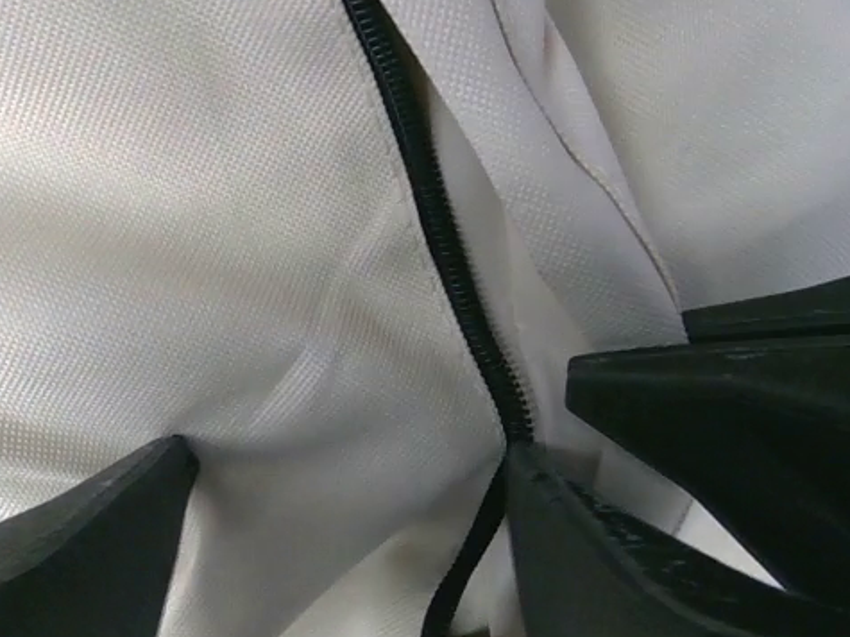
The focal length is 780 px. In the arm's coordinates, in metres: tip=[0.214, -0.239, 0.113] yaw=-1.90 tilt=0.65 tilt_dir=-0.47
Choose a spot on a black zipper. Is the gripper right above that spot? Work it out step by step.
Black zipper: pixel (364, 9)
Spot straight below the gripper: (343, 458)
Gap right in the image ≈ 0.003 m
Gap up in the image ≈ 0.079 m
Image right, in the arm's axes = (cos(yaw), sin(yaw)) = (cos(-1.90), sin(-1.90)) = (-0.323, -0.946)
Image up, in the arm's axes = (-sin(yaw), cos(yaw)) = (0.946, -0.323)
Move = gap right * image right + gap up * image up = 0.003 * (-0.323, -0.946) + 0.079 * (0.946, -0.323) = (0.074, -0.028) m
Target = tip + move = (0.214, -0.239) + (0.074, -0.028) = (0.288, -0.267) m
Distance to move = sqrt(0.074^2 + (-0.028)^2) = 0.079 m
Lined up (within 0.02 m)? 0.079 >= 0.02, so no
